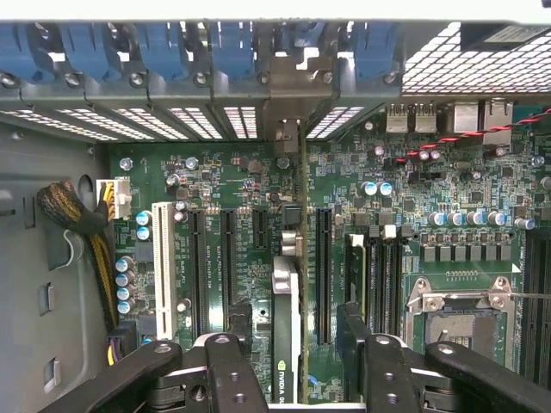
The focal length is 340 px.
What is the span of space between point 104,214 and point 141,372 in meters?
0.104

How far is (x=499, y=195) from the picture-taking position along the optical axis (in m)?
0.225

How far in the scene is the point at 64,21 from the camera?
0.068 meters

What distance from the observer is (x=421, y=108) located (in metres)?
0.202

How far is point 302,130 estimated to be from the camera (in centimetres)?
17.5

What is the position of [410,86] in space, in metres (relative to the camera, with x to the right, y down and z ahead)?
(0.069, -0.063, 0.171)

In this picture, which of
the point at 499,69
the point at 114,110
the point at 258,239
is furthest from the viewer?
the point at 258,239

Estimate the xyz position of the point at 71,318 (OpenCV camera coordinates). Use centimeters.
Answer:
(-11.1, 5.9, 18.2)

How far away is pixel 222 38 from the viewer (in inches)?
3.63

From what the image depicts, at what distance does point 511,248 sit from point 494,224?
2.1cm

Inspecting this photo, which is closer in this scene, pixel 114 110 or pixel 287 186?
pixel 114 110

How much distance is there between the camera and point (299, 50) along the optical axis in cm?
10.6

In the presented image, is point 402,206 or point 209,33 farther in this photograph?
point 402,206

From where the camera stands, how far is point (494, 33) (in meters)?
0.082

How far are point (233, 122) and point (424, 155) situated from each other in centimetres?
12.7

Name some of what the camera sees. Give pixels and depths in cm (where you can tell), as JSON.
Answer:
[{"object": "gpu", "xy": [287, 335]}, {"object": "motherboard", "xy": [412, 198], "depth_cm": 22.3}]

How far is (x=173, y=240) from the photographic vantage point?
217mm

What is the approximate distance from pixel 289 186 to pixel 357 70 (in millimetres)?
119
